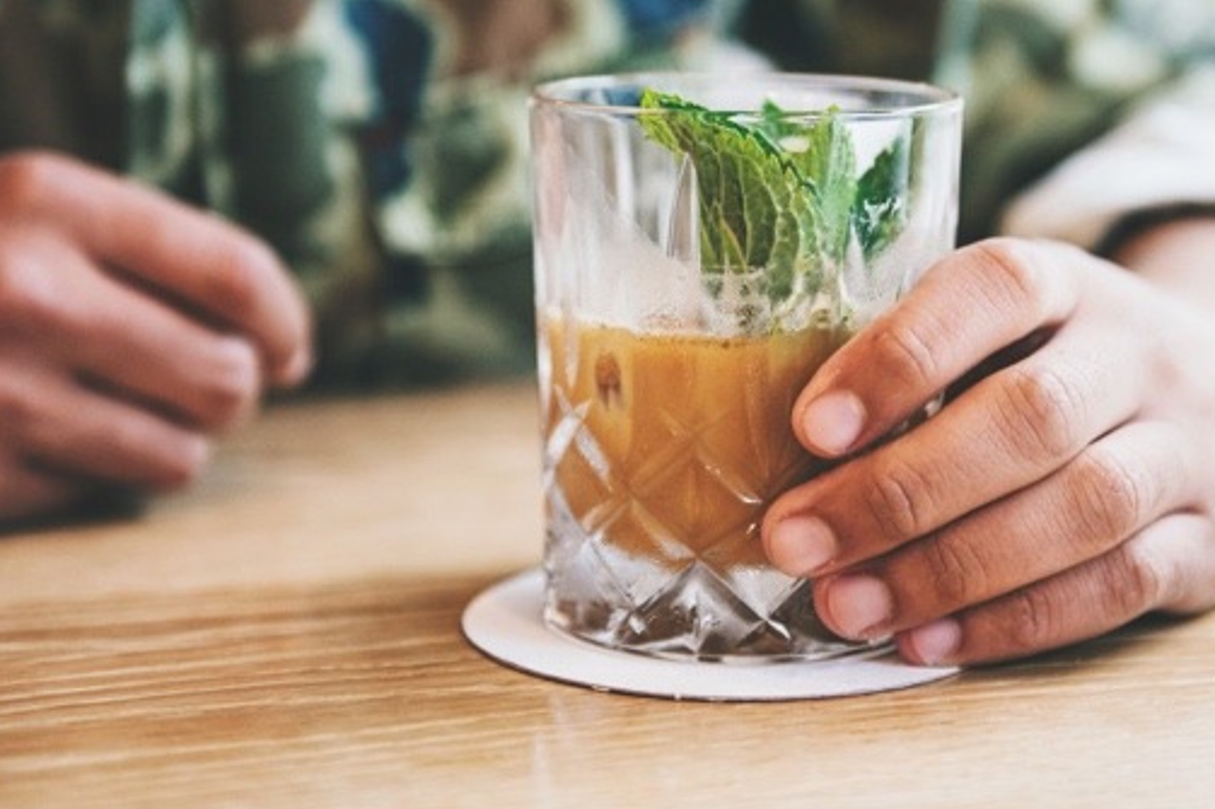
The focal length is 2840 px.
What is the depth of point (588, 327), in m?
0.53
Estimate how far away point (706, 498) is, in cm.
52.1
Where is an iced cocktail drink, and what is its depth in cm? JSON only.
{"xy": [711, 329], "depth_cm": 51.5}
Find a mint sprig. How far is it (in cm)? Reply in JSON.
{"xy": [779, 189], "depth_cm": 50.5}
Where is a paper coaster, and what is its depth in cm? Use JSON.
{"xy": [660, 677], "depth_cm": 51.7}
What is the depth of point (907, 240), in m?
0.53
